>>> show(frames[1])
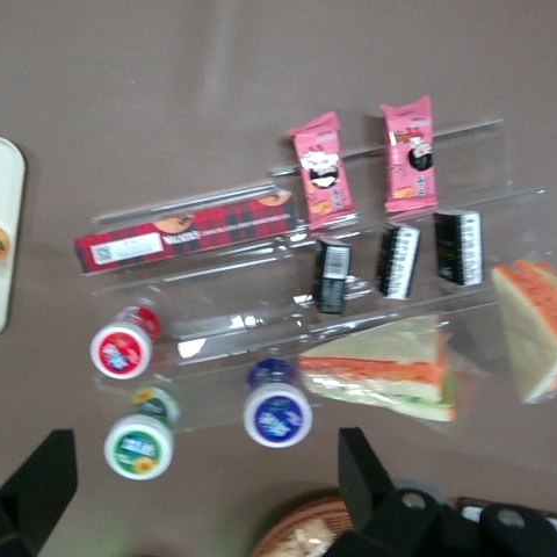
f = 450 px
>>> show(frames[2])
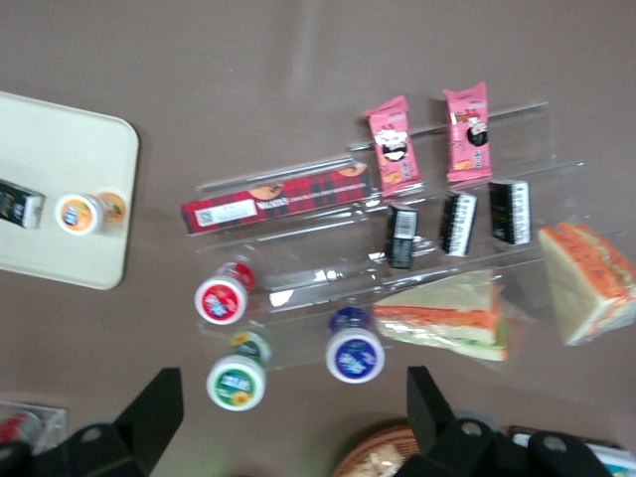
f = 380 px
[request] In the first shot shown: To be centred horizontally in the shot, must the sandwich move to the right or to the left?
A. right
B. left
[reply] B. left
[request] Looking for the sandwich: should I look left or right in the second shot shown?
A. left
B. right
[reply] B. right
